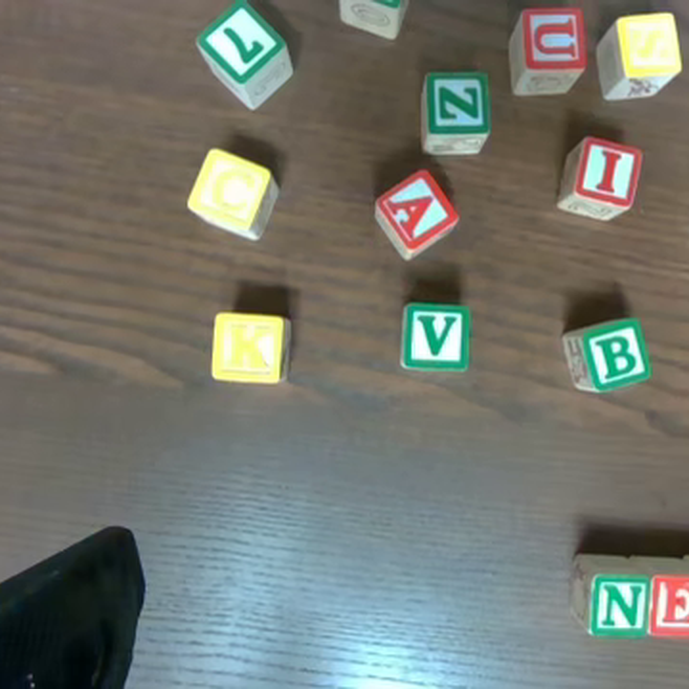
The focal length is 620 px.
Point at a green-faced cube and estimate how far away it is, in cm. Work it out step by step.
Pixel: (454, 92)
Endpoints: (423, 113), (488, 113)
Size in the image = 488 - 423 = 65 px
Actual size ≈ 3.1 cm
Distance from the camera = focal length × actual size / size in the image = 620 × 3.1 / 65 = 29.6 cm
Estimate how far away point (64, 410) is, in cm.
30.2
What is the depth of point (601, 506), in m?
0.33
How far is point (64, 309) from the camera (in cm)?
30.2
